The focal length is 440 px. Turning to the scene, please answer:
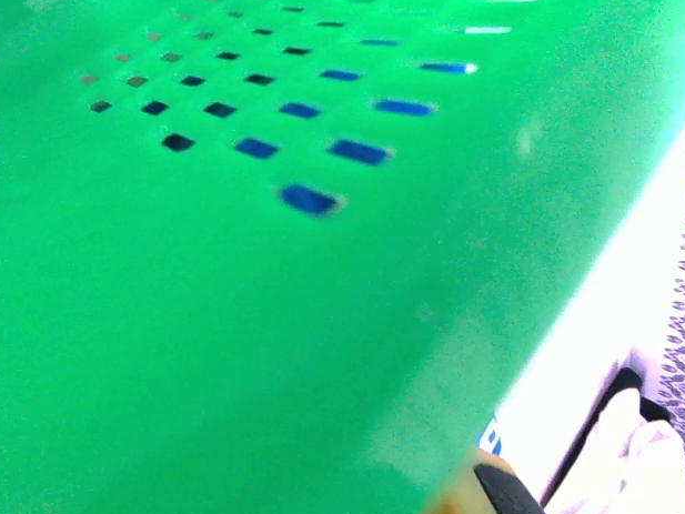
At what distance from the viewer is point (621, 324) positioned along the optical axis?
472mm

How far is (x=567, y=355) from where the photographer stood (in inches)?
14.77

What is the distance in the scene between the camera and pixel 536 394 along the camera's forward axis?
13.72 inches

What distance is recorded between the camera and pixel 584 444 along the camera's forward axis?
0.46 metres

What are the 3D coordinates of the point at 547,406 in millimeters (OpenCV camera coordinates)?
(177, 129, 377)

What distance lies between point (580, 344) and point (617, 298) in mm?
82

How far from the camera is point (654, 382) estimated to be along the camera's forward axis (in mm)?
553

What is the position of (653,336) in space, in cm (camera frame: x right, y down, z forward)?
(35.7, 9.2, 50.2)

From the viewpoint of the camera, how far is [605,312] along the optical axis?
0.42 meters

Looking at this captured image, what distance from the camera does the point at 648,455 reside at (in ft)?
1.49

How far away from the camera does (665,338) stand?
1.606 ft

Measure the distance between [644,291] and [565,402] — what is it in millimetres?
158

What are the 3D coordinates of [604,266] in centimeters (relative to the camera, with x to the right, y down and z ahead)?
(22.6, 0.9, 37.7)

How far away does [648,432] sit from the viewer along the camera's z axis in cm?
47.0
